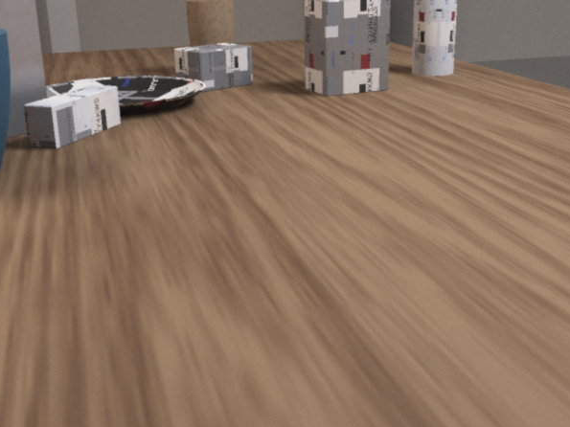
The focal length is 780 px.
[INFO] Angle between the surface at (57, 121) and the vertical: 1 deg
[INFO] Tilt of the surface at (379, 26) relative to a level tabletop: 90 deg
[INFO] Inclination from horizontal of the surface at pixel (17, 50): 90 deg
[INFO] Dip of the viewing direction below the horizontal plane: 19 deg
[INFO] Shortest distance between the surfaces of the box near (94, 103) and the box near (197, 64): 14.7 centimeters
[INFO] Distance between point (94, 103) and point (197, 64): 18.2 centimeters
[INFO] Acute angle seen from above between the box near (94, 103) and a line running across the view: 70 deg
